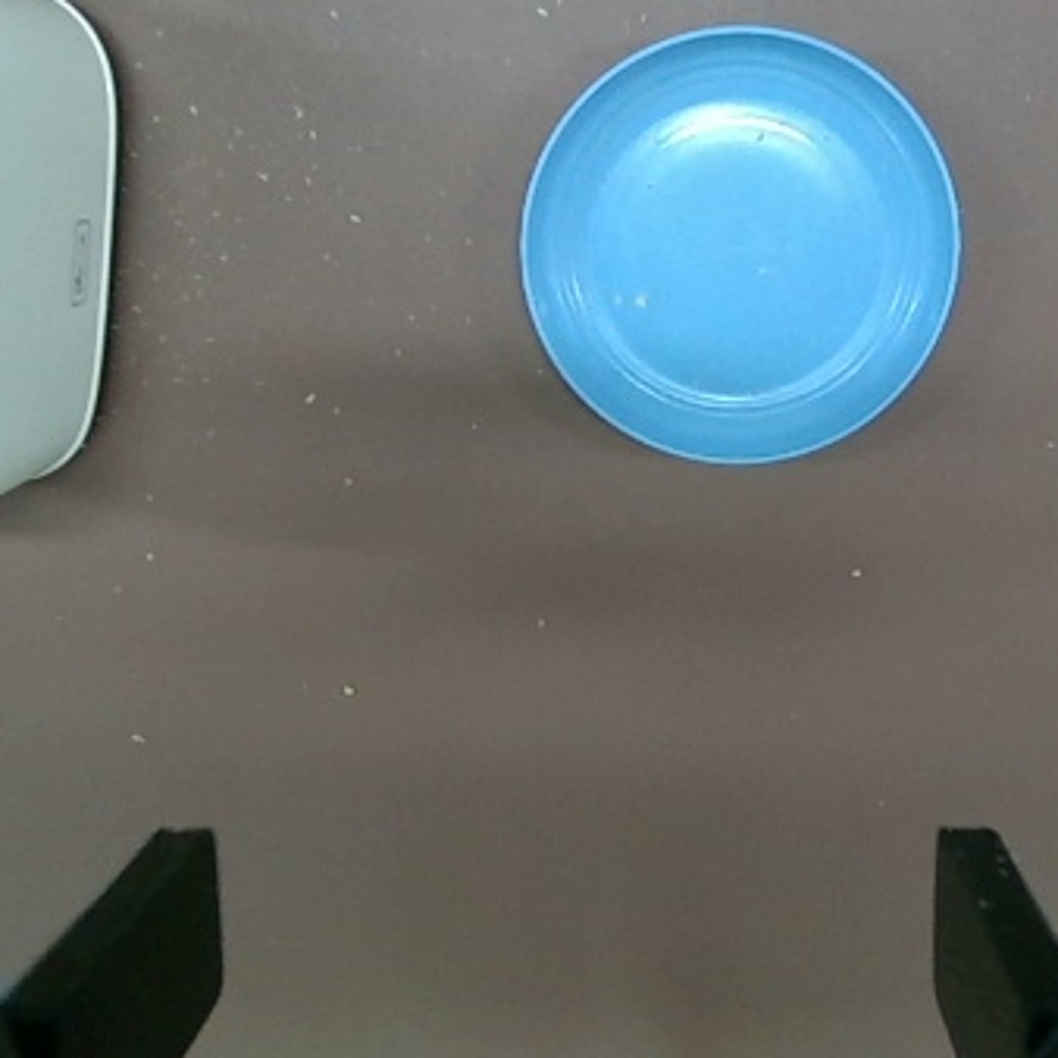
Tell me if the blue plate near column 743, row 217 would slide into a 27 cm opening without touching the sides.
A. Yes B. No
A.
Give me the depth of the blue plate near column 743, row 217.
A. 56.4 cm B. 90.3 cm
A.
